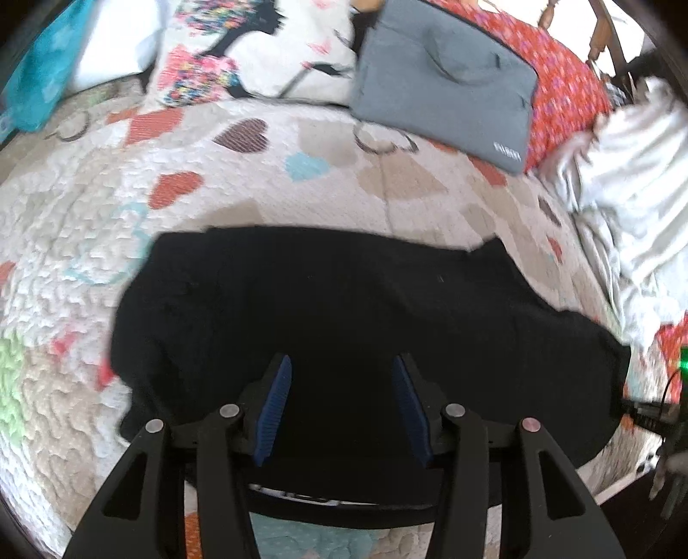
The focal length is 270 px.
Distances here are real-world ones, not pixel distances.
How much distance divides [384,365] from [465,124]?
45.4 centimetres

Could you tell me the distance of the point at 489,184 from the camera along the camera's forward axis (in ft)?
1.191

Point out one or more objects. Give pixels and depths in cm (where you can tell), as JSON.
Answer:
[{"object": "heart-patterned quilt", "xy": [301, 194], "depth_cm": 24.4}, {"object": "printed pillow", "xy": [258, 56]}, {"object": "grey laptop sleeve", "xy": [443, 95], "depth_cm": 34.4}]

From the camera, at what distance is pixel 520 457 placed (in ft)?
0.172

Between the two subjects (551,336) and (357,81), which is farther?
(357,81)

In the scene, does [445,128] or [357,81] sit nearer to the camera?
[357,81]

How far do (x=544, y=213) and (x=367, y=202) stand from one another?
0.399 m

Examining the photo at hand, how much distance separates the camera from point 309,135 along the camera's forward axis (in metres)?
0.308

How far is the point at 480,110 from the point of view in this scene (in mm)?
360

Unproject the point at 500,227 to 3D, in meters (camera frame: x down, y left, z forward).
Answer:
(-0.082, -0.209, 0.298)

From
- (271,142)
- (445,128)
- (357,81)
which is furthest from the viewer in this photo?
(445,128)

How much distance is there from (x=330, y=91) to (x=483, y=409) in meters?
0.456

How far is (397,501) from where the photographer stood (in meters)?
0.111

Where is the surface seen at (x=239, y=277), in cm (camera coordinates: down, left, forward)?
(-0.8, 6.7, 16.3)

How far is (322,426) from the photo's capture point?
0.129 metres

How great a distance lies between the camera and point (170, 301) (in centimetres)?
14.3

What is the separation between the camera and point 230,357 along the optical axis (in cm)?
13.7

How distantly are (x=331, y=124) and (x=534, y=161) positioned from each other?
57.5cm
